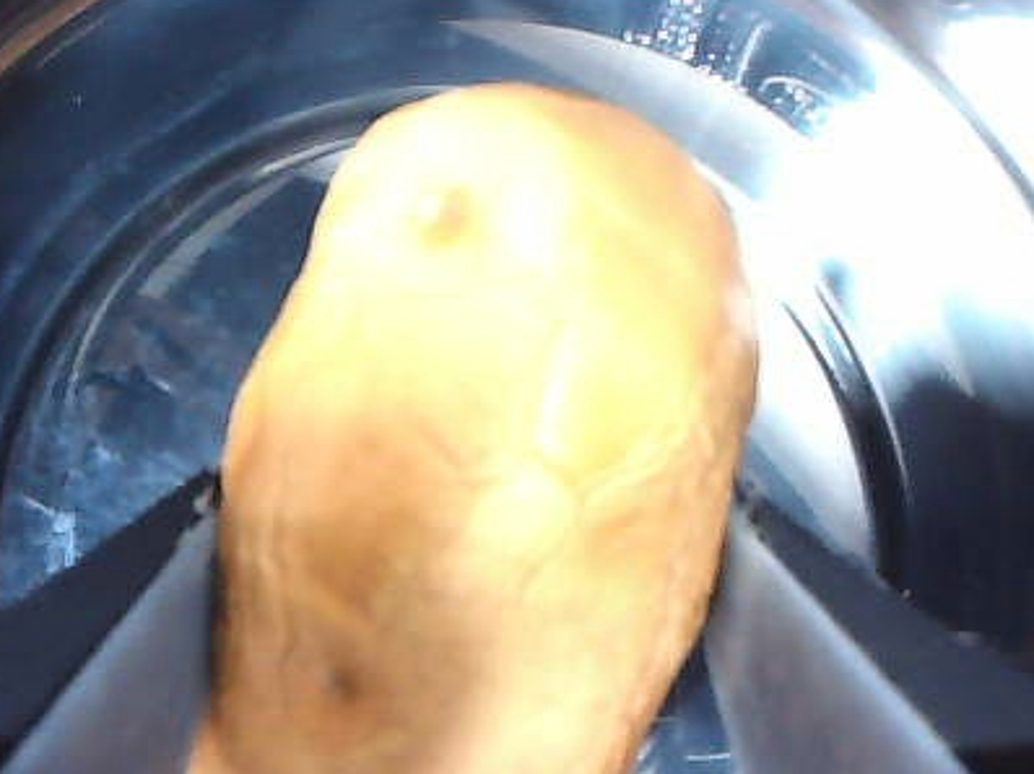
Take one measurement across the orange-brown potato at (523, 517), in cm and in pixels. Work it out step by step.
True size ~ 4.8 cm
Opposite edges: (225, 458), (720, 556)
Apparent size = sqrt((720 - 225)**2 + (556 - 458)**2) = 505 px
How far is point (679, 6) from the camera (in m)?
0.151
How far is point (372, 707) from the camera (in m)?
0.101
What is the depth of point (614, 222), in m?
0.105
